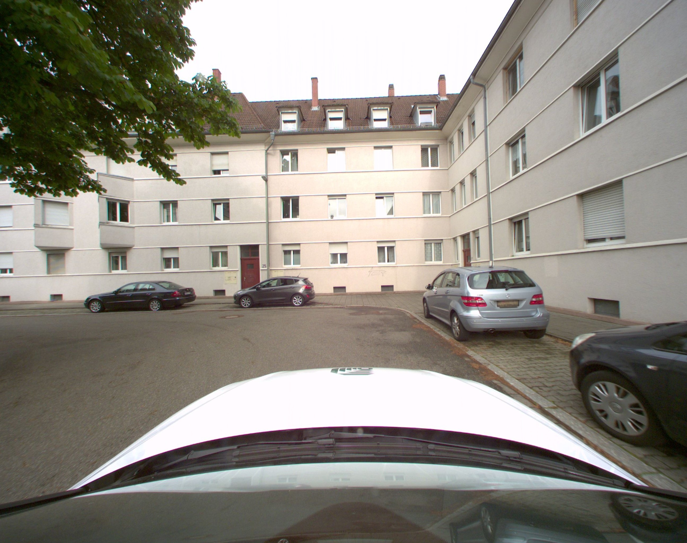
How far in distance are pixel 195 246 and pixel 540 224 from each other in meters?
18.0

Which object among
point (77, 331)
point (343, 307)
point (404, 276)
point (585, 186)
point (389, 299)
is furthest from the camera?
point (404, 276)

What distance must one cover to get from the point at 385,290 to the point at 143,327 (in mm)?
12237

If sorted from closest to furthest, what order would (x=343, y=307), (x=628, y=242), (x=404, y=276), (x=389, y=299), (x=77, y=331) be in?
(x=628, y=242) → (x=77, y=331) → (x=343, y=307) → (x=389, y=299) → (x=404, y=276)

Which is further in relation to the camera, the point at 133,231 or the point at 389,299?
the point at 133,231

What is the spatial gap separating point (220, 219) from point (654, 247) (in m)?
21.5

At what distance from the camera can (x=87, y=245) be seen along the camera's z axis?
1664 centimetres

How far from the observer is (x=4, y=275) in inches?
668

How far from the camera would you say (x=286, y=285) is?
40.6 feet

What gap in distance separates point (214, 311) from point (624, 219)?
13887mm

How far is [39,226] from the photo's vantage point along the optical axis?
51.3ft

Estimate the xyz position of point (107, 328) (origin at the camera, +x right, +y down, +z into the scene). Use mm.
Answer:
(-7713, 1840, 8219)

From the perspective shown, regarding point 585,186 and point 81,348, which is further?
point 585,186

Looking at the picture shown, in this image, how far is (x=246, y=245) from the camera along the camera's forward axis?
16578mm

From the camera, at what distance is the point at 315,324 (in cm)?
767

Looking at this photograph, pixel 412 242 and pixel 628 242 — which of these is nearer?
pixel 628 242

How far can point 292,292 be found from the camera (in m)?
12.3

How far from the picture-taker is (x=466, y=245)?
49.1 feet

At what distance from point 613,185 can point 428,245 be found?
1040 cm

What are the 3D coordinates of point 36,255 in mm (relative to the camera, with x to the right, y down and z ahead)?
(-20213, -940, 16664)

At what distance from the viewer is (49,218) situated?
16.1m

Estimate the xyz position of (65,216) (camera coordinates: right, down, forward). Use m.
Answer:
(-18.21, -3.41, 16.52)

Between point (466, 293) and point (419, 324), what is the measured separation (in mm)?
2385
